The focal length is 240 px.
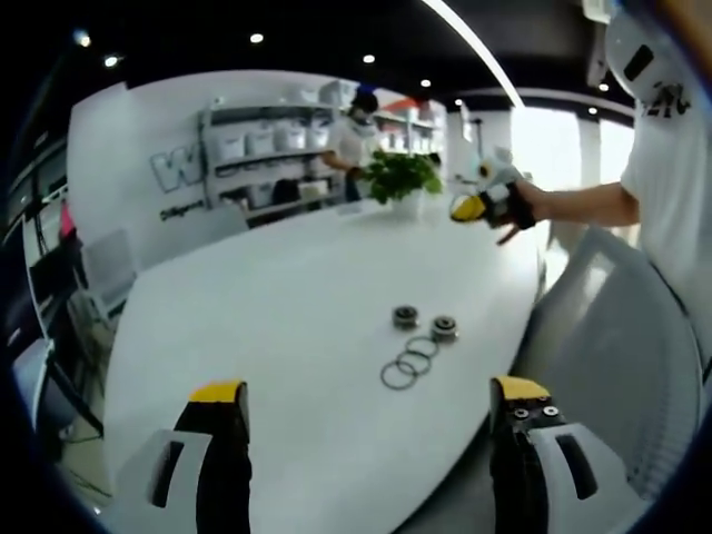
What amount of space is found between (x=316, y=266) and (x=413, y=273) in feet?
0.794

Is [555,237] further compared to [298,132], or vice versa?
[298,132]

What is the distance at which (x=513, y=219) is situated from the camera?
13.15 inches

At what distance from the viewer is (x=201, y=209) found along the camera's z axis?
81.13 inches

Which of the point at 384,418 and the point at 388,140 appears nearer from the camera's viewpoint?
the point at 384,418

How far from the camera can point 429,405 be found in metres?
0.221

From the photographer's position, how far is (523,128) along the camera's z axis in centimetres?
359.5

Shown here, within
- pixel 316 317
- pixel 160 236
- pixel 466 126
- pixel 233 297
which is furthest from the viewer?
pixel 466 126

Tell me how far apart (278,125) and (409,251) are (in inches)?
105.15

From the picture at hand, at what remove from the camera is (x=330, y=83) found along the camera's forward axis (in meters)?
2.163

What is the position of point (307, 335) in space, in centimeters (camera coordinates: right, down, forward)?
(-8.6, 9.6, 34.9)

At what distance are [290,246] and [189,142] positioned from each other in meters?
2.217

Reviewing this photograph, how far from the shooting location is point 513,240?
674 mm

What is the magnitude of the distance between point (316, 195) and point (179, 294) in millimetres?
2303

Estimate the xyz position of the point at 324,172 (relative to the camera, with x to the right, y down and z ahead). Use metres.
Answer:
(-0.524, -1.341, 2.946)

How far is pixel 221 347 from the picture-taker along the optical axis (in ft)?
1.054

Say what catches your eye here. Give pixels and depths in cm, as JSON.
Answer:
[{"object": "wheels", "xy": [405, 317], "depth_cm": 34.2}, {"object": "shelves", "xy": [287, 155], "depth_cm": 213.7}]

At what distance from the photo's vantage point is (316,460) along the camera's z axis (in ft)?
0.558
